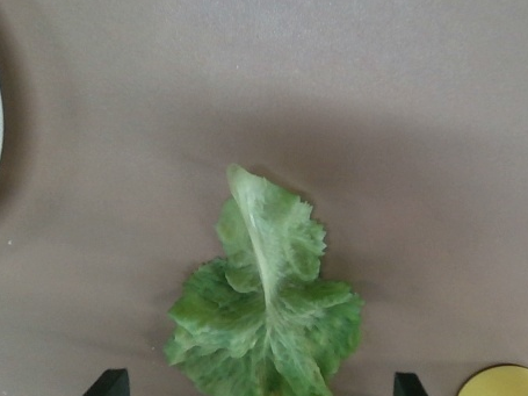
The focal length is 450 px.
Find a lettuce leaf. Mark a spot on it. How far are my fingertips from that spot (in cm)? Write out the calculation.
Where the fingertips would meet: at (265, 383), depth ≈ 16.4 cm
Lettuce leaf: at (265, 329), depth ≈ 26.9 cm
Ahead = object depth - fingertip depth = 26.9 - 16.4 = 10.5 cm
Right of the fingertips ≈ -0.7 cm
Down from the fingertips ≈ 0.6 cm
Straight-line distance = √(ahead² + right² + down²) = √(10.5² + (-0.7)² + 0.6²) = 10.5 cm
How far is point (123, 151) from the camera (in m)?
0.255
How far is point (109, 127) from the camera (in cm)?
25.0
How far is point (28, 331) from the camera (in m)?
0.298
